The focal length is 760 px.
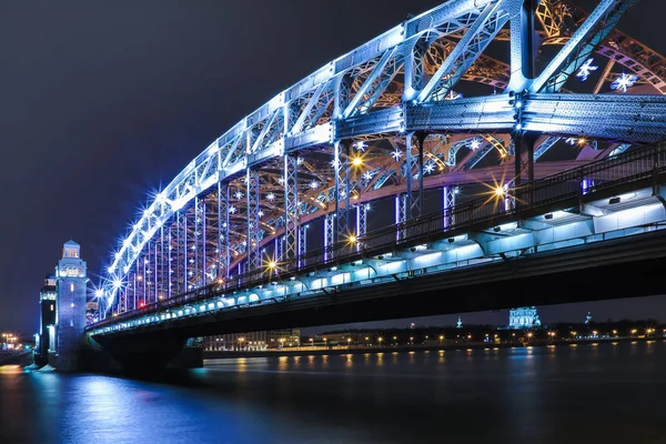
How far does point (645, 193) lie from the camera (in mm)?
21016

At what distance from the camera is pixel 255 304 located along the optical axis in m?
48.4

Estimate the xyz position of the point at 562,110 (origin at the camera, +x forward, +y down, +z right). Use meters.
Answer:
(30.45, -4.45, 9.13)

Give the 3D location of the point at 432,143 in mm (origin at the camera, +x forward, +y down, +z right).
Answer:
(61688, -6317, 8019)

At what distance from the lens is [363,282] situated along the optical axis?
3591cm

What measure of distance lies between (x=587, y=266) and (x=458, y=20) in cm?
1834

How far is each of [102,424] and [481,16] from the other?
27324 mm

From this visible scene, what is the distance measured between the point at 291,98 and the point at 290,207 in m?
21.5

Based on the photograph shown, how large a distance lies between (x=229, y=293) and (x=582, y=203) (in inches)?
1255

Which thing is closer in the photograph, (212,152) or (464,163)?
(464,163)

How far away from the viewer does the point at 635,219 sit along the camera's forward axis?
22.2 m

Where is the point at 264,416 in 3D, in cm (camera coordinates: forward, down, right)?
(3853, 982, -344)

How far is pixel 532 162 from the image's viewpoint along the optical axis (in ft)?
99.9

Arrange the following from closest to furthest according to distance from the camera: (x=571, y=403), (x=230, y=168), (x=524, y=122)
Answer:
(x=524, y=122) < (x=571, y=403) < (x=230, y=168)

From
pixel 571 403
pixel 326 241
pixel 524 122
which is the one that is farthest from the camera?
pixel 326 241

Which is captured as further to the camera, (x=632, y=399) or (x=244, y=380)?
(x=244, y=380)

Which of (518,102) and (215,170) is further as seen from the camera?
(215,170)

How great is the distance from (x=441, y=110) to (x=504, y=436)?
15616mm

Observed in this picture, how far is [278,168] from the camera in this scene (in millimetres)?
60844

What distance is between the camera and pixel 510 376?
74.1 metres

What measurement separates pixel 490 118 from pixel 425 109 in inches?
189

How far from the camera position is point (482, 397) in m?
48.9

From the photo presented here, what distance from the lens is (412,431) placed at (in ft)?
104
